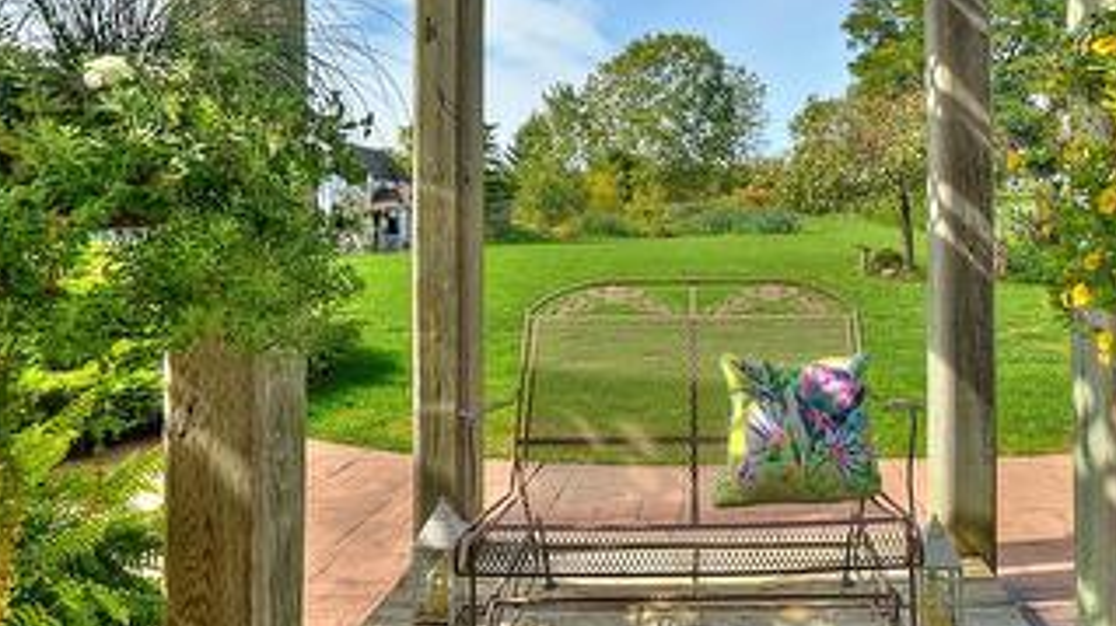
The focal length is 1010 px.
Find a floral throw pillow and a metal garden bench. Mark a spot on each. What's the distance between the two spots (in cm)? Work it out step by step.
Floral throw pillow: at (799, 435), depth ~ 272.6 cm
Metal garden bench: at (673, 421), depth ~ 313.6 cm
Gap across the image ~ 35.5 cm
Depth gap = 313.6 - 272.6 = 41.0 cm
Total distance = sqrt(gap across the image**2 + depth gap**2) = sqrt(35.5**2 + 41.0**2) = 54.2 cm
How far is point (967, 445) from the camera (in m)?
3.02
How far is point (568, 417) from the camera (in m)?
3.01
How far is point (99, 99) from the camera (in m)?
1.60
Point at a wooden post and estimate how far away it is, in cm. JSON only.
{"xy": [956, 180], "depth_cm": 306.0}
